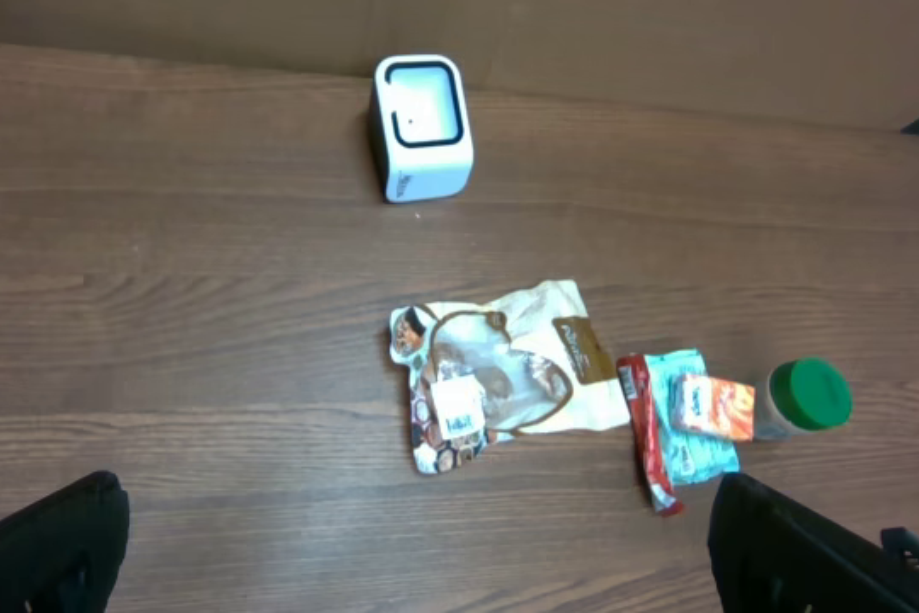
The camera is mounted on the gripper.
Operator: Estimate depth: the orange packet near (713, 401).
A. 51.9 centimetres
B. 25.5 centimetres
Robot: A. 51.9 centimetres
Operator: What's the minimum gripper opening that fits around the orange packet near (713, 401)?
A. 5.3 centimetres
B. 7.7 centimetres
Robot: A. 5.3 centimetres
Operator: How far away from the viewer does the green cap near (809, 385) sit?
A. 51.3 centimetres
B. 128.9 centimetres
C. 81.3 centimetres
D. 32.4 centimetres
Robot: A. 51.3 centimetres
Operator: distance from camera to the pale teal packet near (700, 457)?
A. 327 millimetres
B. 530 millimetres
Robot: B. 530 millimetres
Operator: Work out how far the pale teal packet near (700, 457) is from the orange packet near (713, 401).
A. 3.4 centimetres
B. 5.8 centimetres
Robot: B. 5.8 centimetres
